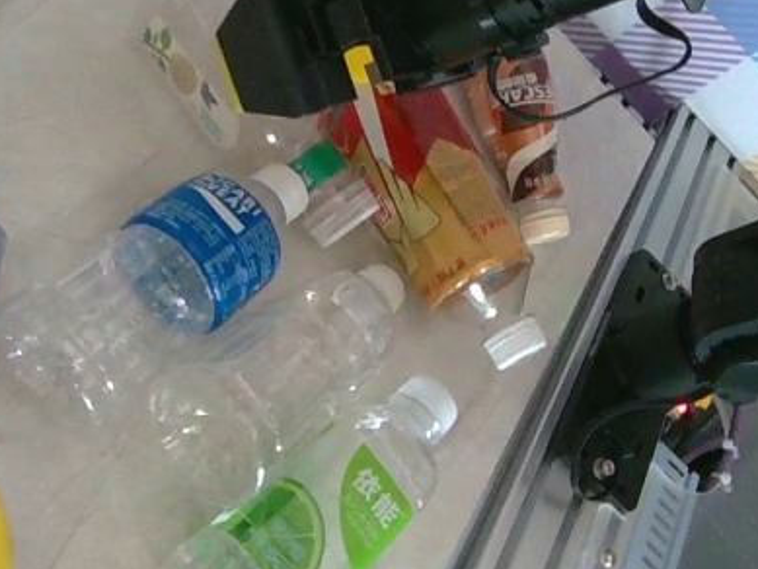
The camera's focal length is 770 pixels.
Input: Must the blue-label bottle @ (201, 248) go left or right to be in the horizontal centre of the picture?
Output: right
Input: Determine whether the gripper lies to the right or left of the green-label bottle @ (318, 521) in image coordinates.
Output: right
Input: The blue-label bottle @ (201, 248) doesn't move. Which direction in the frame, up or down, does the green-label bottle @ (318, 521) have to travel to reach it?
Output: up
